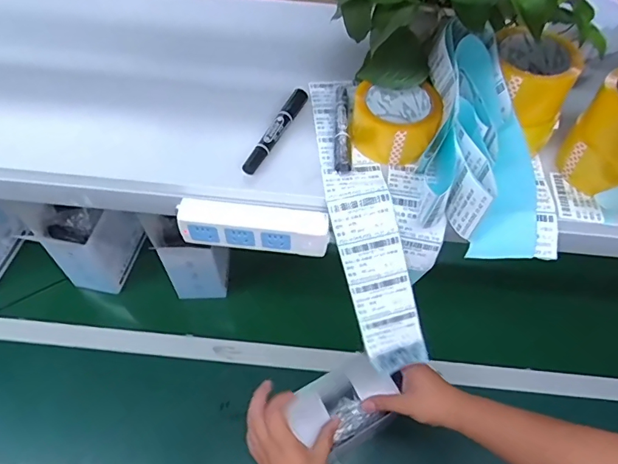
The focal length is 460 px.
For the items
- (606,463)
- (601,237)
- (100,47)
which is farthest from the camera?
(100,47)

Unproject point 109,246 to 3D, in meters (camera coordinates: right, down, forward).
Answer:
(-0.388, 0.029, 0.917)

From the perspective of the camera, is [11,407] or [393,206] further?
[11,407]

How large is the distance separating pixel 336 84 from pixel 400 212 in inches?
8.84

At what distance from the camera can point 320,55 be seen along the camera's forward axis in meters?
0.66

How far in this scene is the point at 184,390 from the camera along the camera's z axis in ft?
2.83

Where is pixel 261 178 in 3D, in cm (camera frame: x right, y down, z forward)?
(-5.5, -6.3, 54.1)

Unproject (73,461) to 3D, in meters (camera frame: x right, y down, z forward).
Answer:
(-0.396, 0.388, 0.800)

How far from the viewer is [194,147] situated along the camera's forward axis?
59.9 cm

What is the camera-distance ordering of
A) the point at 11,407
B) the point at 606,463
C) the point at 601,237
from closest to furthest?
the point at 606,463, the point at 601,237, the point at 11,407

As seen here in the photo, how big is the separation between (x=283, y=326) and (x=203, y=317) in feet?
0.66

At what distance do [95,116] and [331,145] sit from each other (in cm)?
35.2

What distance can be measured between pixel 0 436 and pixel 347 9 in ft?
2.90

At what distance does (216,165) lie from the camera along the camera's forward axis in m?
0.55

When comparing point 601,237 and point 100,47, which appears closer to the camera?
point 601,237

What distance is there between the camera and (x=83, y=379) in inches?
33.72

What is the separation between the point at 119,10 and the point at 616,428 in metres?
1.11

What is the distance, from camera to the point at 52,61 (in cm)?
71.6

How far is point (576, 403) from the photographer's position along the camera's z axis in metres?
0.84

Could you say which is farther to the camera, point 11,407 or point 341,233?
point 11,407

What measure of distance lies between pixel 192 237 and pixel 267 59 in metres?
0.30

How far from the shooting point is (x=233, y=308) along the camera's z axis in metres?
1.13

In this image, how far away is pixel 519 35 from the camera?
1.705ft
